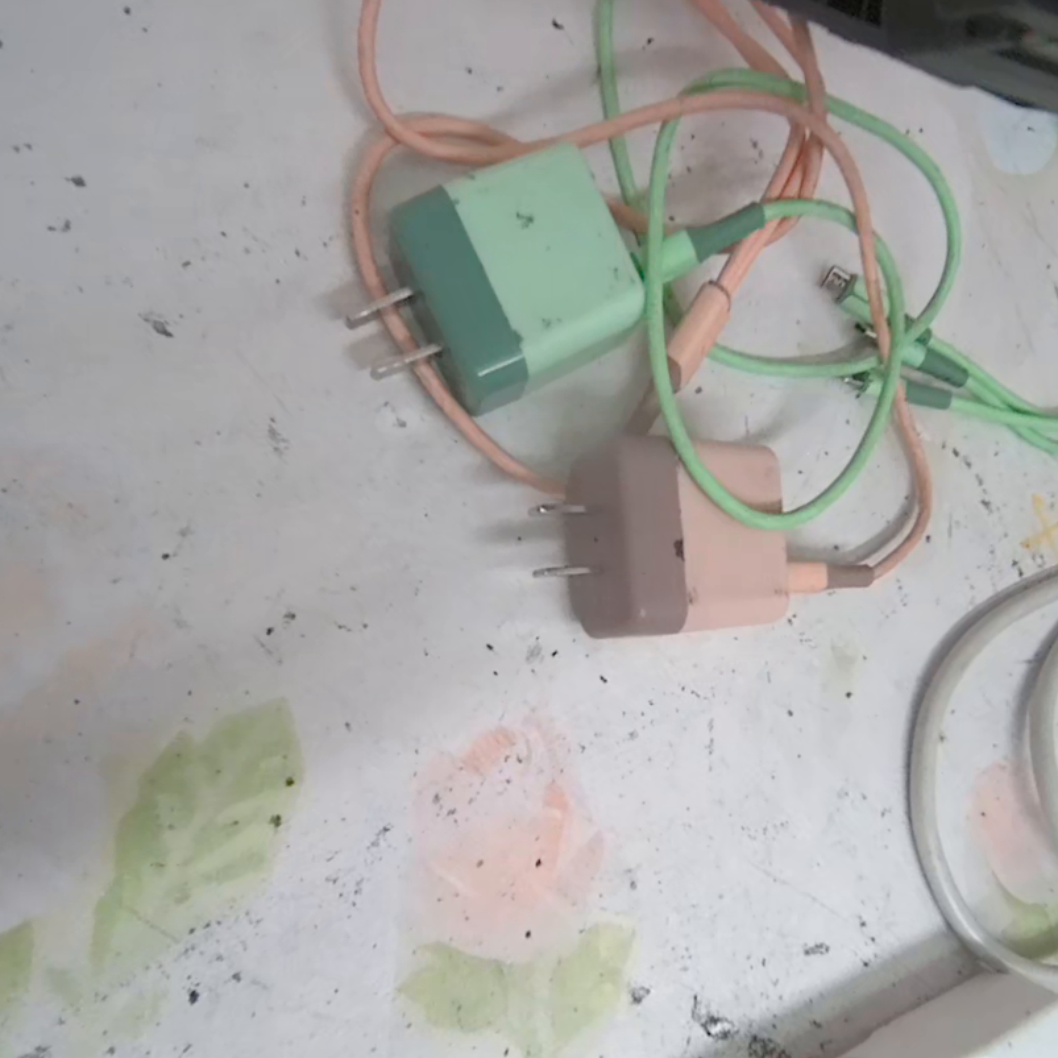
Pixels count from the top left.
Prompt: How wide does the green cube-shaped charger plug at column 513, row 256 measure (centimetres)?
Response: 4.8 centimetres

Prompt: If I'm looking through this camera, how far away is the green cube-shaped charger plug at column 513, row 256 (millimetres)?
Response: 189 millimetres

